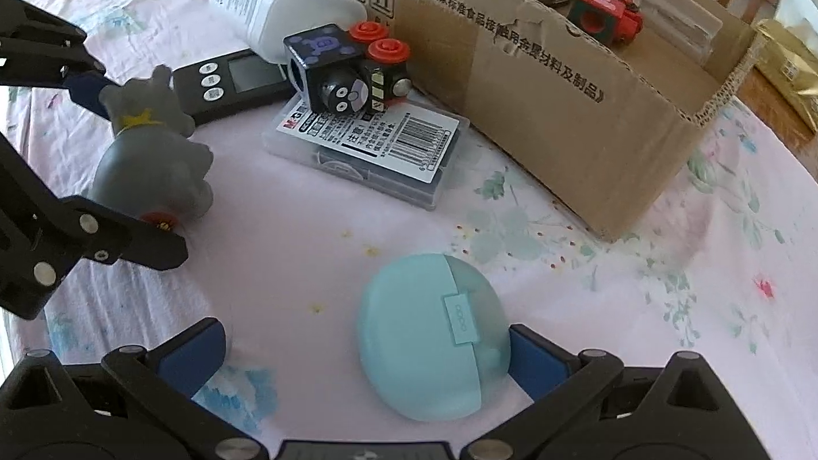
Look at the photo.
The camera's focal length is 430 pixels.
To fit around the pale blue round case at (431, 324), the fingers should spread 4.6 centimetres.
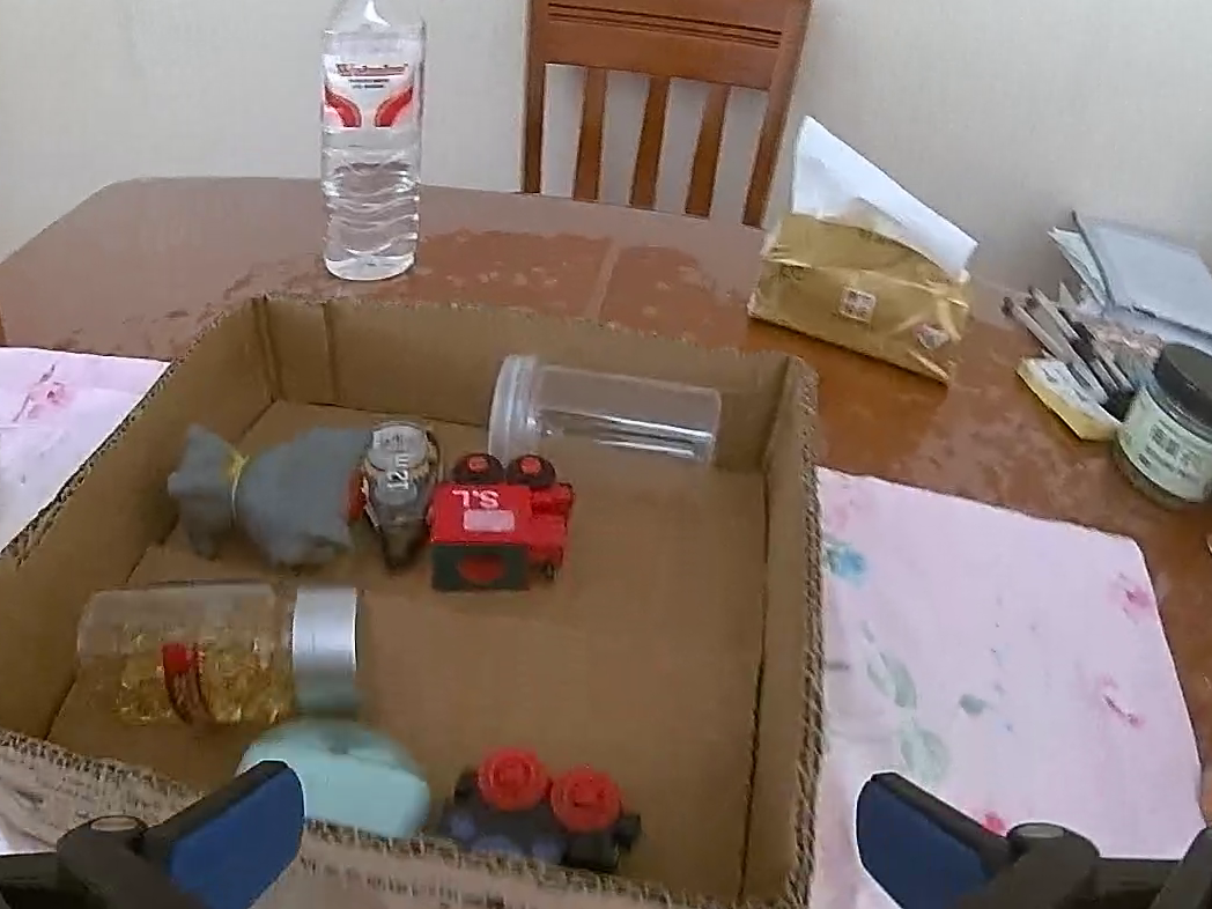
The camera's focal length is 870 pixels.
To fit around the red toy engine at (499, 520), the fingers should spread 5.0 centimetres.
